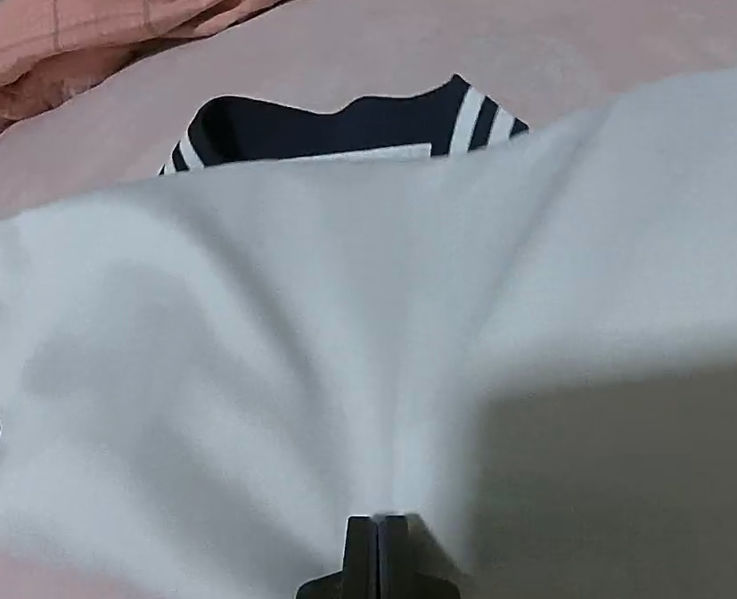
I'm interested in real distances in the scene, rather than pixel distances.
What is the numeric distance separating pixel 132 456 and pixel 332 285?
0.08 metres

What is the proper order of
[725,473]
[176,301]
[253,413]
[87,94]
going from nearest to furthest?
1. [725,473]
2. [253,413]
3. [176,301]
4. [87,94]

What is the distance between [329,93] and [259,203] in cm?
15.7

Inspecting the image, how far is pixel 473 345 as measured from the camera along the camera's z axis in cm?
13.0

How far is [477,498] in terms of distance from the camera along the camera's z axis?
0.11m

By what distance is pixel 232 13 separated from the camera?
0.53m

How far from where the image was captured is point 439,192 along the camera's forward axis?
181mm

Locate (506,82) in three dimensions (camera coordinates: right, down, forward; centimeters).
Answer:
(7.4, -12.2, 27.9)

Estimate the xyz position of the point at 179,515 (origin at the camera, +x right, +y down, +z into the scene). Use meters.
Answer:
(-0.050, 0.055, 0.128)

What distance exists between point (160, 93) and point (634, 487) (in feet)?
1.58

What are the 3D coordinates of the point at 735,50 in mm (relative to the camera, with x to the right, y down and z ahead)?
(227, -171, 265)

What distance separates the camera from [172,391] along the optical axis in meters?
0.15

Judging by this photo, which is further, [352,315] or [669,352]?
[352,315]

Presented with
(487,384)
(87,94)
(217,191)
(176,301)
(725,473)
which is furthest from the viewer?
(87,94)

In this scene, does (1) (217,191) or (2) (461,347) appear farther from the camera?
(1) (217,191)

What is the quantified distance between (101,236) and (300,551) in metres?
0.16

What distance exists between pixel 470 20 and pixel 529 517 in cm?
36.0

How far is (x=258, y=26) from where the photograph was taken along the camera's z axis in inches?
19.81

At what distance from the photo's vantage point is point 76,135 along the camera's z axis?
0.46 metres

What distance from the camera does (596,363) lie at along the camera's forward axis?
0.11m

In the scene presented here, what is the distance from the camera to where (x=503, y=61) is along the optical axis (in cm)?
29.8

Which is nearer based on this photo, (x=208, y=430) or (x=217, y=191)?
(x=208, y=430)

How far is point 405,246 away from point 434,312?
0.03m
